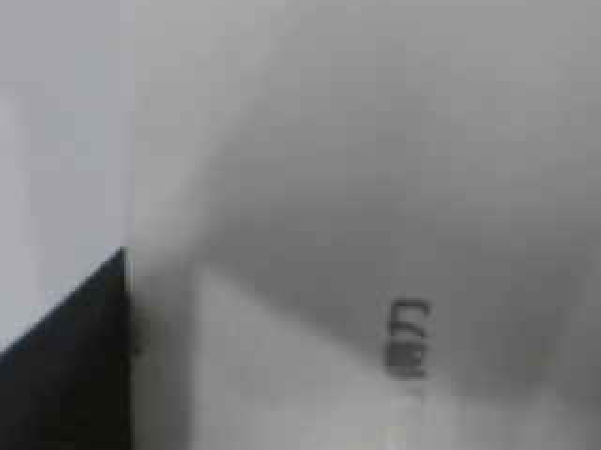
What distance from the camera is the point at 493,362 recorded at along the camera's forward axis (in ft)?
0.328

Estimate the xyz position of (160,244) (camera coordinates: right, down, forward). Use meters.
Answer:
(-0.015, 0.002, 0.102)

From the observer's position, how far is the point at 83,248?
6.49 inches

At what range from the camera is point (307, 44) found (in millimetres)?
96

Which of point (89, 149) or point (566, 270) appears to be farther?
point (89, 149)

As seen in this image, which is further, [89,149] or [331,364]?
[89,149]

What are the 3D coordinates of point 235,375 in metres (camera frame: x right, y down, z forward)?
(-0.007, 0.016, 0.104)

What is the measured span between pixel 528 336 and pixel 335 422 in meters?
0.023

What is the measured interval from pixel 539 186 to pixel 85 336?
0.048m

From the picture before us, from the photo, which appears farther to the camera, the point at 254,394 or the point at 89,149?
the point at 89,149

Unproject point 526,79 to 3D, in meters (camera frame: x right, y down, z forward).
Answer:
(0.023, -0.015, 0.093)

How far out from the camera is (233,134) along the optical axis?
0.099 metres

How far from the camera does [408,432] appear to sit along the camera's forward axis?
0.337ft

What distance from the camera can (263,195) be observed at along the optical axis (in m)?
0.100

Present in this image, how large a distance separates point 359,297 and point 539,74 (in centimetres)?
3.1

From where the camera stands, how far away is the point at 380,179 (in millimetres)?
97

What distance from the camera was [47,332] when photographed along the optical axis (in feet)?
0.322

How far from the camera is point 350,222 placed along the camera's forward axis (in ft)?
0.324

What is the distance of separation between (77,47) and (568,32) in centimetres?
8.9

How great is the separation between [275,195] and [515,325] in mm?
29
